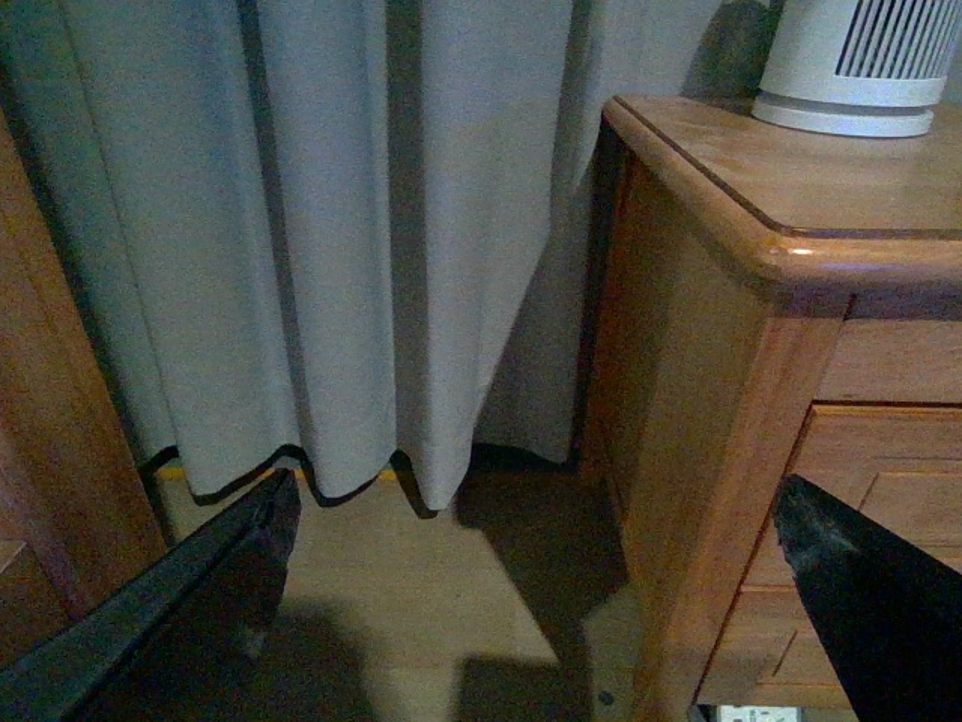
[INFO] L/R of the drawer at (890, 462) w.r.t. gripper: right
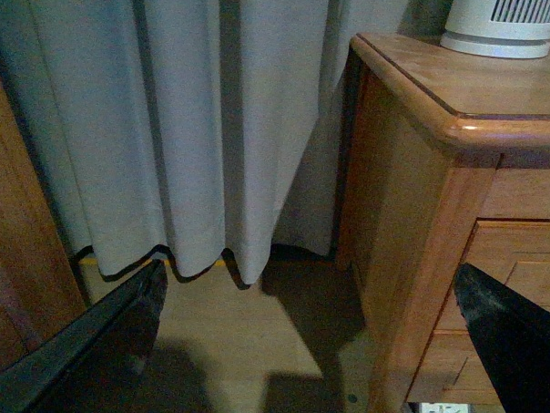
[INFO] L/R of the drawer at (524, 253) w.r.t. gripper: right
